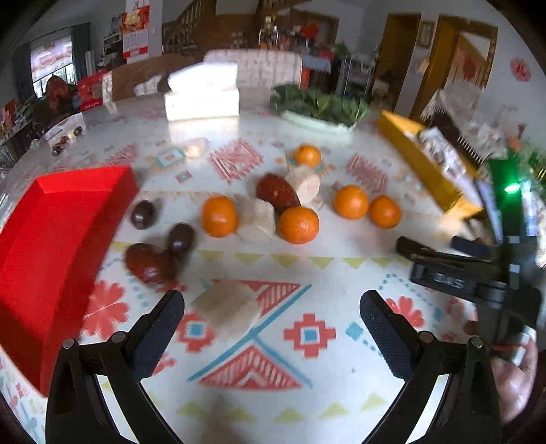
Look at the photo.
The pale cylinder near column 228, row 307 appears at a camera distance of 13.6cm.
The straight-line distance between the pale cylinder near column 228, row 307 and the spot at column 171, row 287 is 4.6cm.
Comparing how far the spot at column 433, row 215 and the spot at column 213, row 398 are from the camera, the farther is the spot at column 433, row 215.
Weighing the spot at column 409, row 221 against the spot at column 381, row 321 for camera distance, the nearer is the spot at column 381, row 321.
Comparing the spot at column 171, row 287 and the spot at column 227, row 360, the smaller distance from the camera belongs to the spot at column 227, row 360.
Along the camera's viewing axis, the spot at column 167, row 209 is 18.5cm out.
